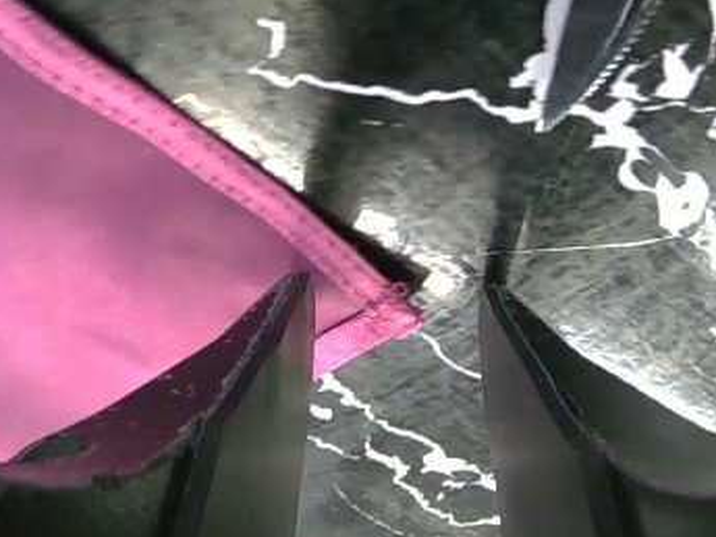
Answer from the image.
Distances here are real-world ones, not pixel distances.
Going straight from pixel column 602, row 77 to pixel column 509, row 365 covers 4.4 cm.
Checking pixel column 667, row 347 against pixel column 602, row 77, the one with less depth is pixel column 602, row 77.
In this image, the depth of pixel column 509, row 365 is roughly 11.3 cm.
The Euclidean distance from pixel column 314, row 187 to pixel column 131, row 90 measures 3.4 cm.
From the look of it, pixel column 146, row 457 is 7.7 cm from the camera.
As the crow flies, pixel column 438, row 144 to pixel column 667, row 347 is 6.3 cm.
